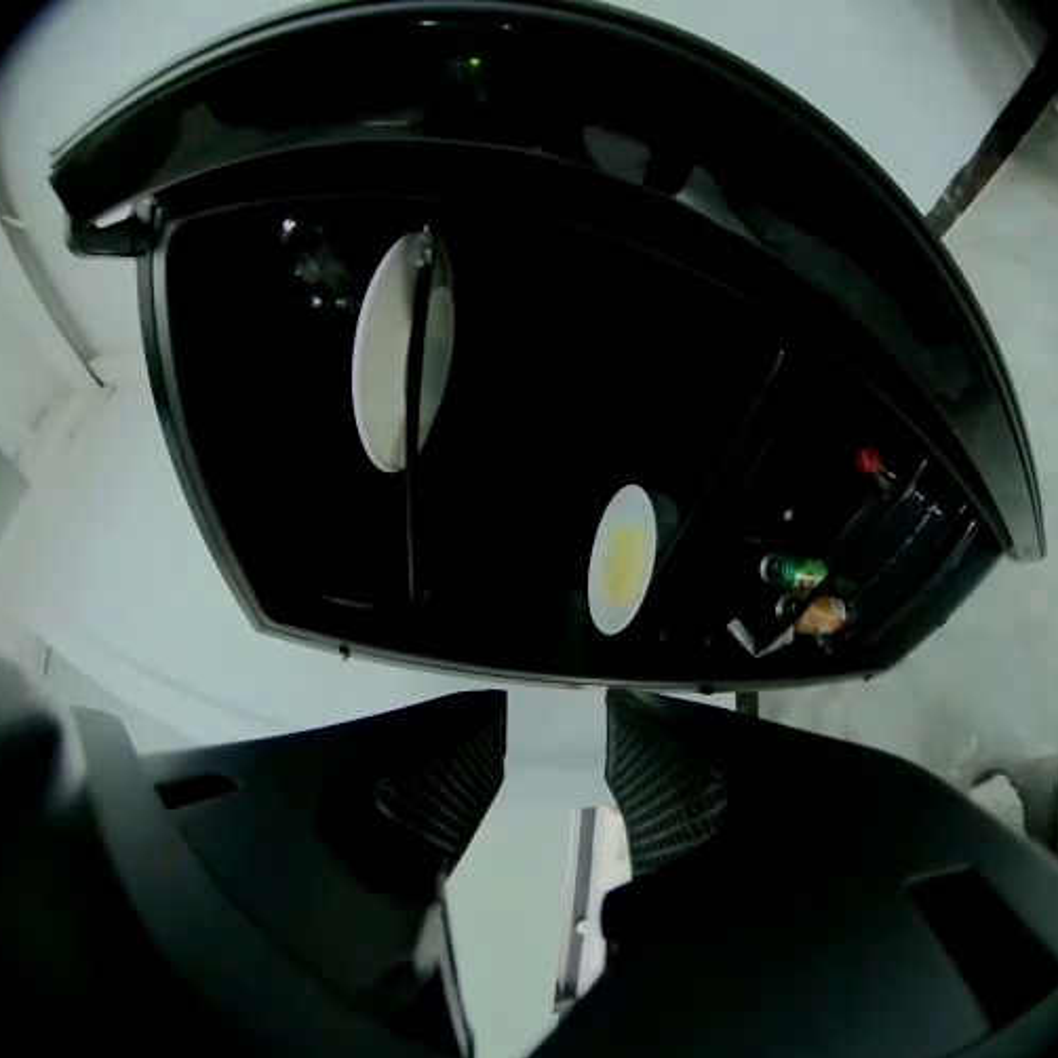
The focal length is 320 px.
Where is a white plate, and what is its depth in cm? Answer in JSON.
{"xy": [631, 506], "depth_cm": 31.6}
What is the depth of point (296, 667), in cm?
54.6
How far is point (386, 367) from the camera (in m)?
0.142
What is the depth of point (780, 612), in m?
0.417
